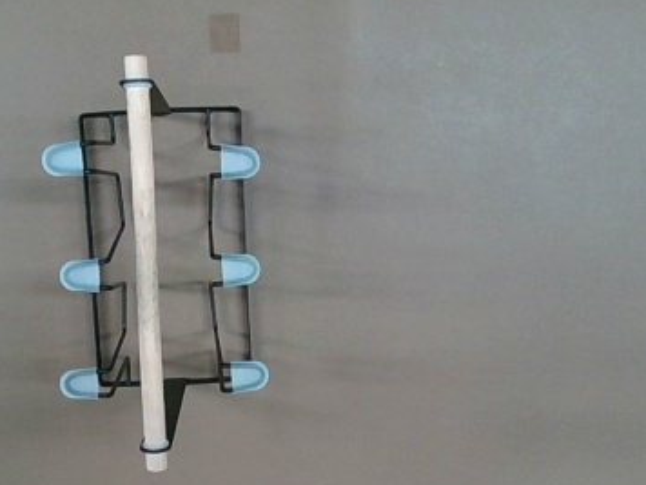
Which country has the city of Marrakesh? Marrakesh is in Morocco.
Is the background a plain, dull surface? Yes, it is.
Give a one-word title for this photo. Rack
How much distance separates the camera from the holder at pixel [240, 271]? 0.448m.
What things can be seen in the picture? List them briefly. A black wire frame, a pale rod, light blue rounded tips and a small brownish patch.
